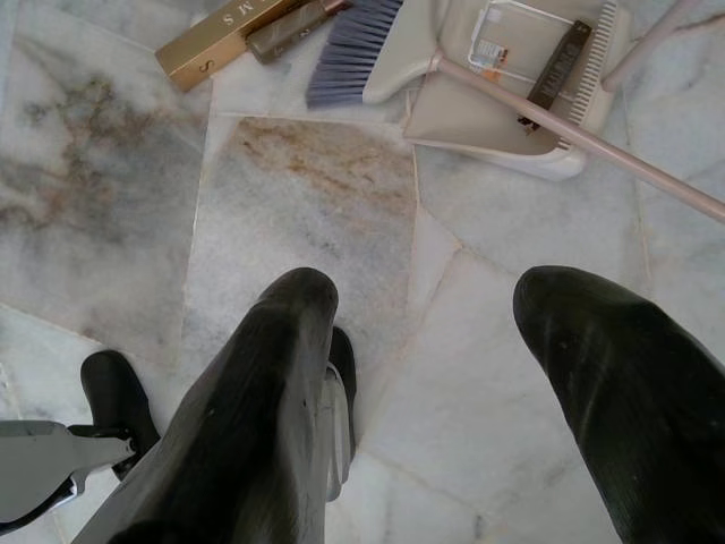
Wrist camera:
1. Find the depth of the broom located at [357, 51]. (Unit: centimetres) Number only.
66.2
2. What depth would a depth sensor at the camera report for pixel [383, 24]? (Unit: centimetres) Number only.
66.5
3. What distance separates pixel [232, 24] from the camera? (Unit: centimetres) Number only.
64.8
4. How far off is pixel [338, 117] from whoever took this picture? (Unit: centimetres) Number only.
68.0
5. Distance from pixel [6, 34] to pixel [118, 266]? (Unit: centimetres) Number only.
38.4
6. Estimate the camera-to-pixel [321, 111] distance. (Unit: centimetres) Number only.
67.9
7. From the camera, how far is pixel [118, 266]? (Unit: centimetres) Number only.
67.4
